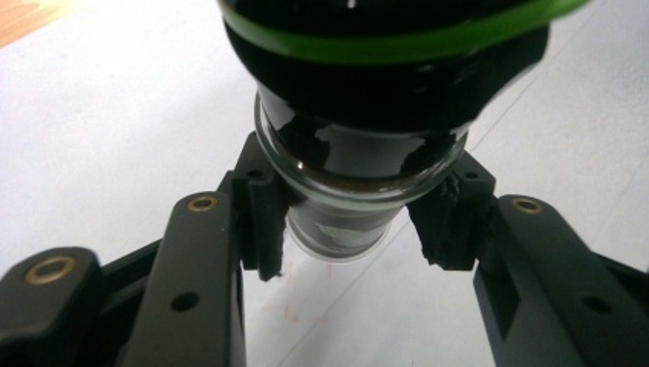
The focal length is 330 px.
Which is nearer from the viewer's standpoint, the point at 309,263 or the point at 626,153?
the point at 309,263

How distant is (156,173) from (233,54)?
0.107 meters

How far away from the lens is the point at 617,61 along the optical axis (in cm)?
27.0

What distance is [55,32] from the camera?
248 mm

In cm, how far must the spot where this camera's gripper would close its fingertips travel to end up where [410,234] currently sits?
11.2

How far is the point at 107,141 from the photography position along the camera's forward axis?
0.216 m

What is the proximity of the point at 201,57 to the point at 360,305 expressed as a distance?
0.680 feet

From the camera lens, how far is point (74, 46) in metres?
0.245

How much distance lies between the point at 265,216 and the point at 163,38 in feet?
0.775

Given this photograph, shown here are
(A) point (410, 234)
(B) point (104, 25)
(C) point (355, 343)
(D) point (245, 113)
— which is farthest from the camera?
(B) point (104, 25)

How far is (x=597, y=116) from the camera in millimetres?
247

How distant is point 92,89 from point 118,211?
97 mm

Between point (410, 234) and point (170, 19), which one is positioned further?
point (170, 19)

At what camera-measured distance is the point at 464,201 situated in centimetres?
7.8

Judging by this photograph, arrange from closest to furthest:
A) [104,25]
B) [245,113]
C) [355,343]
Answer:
[355,343] → [245,113] → [104,25]

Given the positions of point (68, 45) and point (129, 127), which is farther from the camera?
point (68, 45)

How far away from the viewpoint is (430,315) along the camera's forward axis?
185 mm

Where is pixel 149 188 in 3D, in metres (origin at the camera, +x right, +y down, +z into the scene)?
(-0.109, 0.003, 0.205)

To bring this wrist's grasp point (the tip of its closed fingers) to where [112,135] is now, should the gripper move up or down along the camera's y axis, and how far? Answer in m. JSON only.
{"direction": "up", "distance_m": 0.027}

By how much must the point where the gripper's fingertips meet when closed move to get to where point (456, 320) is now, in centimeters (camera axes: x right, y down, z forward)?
(6.9, 8.1, 7.7)

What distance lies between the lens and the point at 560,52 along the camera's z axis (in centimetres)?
27.1

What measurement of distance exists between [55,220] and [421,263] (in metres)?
0.217

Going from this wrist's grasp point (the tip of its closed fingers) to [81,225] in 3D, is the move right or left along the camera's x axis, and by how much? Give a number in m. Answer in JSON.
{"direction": "left", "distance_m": 0.147}

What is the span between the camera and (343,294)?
18.7 cm

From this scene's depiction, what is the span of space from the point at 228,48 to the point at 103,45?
93 millimetres

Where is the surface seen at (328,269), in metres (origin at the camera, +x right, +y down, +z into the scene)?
(0.002, 0.050, 0.192)

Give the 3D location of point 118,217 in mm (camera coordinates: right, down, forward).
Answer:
(-123, 20, 197)
